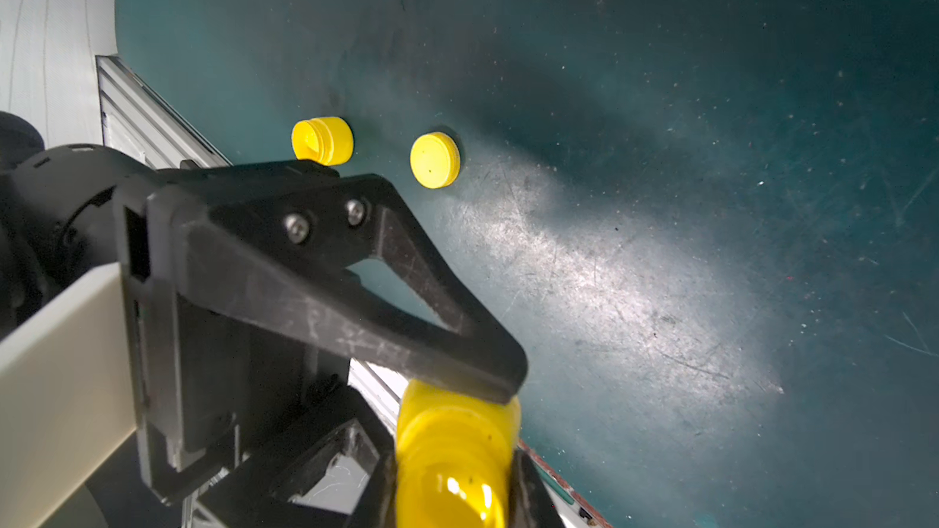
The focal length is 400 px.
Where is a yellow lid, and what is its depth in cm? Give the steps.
Position in the image: (432, 149)
Endpoints: (411, 166), (459, 154)
Span in pixels = √((459 − 411)² + (166 − 154)²) = 49 px
Real span ≈ 3.4 cm
Distance from the camera = focal length × real span ÷ span in pixels = 400 × 3.4 ÷ 49 = 27.8 cm
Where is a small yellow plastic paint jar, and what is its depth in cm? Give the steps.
Position in the image: (453, 515)
Endpoints: (397, 483), (508, 498)
Span in pixels = √((508 − 397)² + (498 − 483)²) = 112 px
Real span ≈ 2.2 cm
Distance from the camera = focal length × real span ÷ span in pixels = 400 × 2.2 ÷ 112 = 7.9 cm
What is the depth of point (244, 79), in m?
0.371
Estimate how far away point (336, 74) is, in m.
0.306
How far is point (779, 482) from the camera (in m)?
0.206
